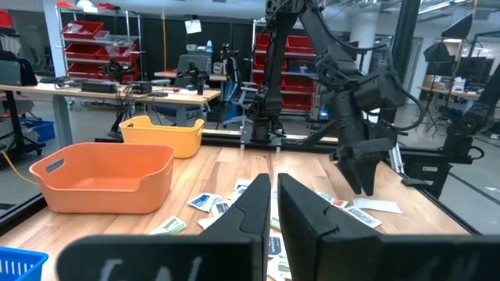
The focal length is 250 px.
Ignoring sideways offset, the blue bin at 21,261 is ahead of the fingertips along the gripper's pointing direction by 10.0 cm.
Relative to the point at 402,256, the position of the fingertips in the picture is higher.
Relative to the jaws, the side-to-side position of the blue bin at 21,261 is 24.3 cm left.
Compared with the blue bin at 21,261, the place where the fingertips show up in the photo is higher.
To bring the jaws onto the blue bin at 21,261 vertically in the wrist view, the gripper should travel 14.4 cm down.
